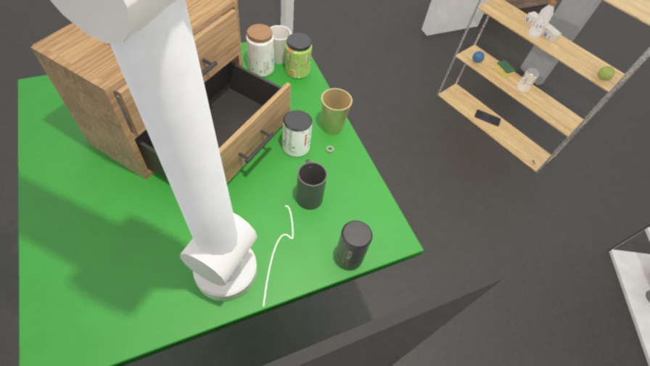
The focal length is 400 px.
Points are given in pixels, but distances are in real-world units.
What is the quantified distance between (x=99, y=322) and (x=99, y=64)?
1.670 ft

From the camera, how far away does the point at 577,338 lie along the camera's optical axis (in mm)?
1784

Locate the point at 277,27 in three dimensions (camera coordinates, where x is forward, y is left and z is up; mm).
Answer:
(1237, 147, 481)

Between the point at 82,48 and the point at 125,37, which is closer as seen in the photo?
the point at 125,37

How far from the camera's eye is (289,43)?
1.161m

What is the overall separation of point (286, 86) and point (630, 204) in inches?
87.53

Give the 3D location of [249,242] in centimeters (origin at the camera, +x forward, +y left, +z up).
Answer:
(77.4, 14.6, -11.5)

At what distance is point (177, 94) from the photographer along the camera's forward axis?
41.3cm

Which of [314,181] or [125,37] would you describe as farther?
[314,181]

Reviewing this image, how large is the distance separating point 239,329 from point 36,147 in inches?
40.34

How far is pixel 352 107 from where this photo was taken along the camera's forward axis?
2457mm

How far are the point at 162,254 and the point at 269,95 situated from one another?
1.634 ft

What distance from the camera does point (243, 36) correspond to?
273.8 cm

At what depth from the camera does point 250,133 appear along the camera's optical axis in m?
0.971

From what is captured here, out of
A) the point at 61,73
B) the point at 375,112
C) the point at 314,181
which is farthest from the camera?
the point at 375,112

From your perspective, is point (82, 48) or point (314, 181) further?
point (314, 181)

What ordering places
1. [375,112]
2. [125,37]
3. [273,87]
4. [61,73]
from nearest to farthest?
1. [125,37]
2. [61,73]
3. [273,87]
4. [375,112]

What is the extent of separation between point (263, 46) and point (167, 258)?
2.099ft

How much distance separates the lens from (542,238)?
2.061m

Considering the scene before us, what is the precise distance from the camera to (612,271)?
1.991 m

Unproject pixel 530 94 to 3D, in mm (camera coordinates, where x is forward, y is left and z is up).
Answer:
(2214, -1142, 494)

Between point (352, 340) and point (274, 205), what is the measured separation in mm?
433

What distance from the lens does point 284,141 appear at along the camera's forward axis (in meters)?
1.048
